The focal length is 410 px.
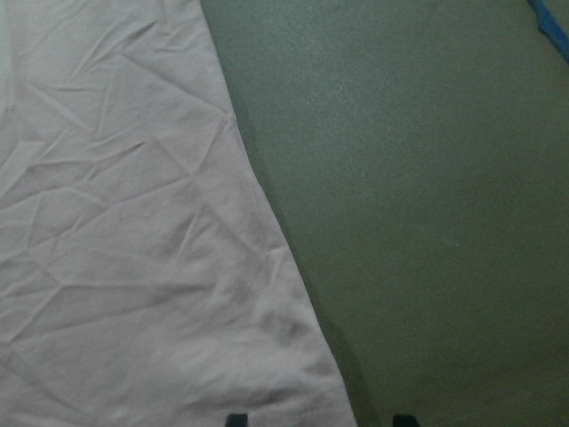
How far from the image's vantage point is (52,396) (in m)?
0.174

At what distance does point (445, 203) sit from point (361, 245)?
0.042 metres

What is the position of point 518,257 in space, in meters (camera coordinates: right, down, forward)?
(0.096, 0.019, 0.169)

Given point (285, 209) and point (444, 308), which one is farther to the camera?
point (285, 209)

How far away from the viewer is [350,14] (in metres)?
0.217

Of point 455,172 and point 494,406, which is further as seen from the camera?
point 455,172

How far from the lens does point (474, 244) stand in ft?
0.567

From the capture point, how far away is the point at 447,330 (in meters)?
0.163

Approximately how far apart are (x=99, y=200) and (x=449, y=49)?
0.615 feet

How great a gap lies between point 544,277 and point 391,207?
0.066m

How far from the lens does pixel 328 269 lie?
177 millimetres

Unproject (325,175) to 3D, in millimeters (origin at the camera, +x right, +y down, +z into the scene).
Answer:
(19, -17, 190)

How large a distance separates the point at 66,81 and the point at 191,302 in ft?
0.471

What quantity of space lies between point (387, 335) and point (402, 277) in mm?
24

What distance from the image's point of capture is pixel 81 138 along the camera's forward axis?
0.212m

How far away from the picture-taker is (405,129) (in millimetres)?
193

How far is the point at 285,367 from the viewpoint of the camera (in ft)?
0.541

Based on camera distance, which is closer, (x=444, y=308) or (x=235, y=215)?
(x=444, y=308)

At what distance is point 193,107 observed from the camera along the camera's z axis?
0.687 ft

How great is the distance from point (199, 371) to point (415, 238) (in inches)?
4.18

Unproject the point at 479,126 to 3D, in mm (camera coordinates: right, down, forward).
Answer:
(89, -39, 189)
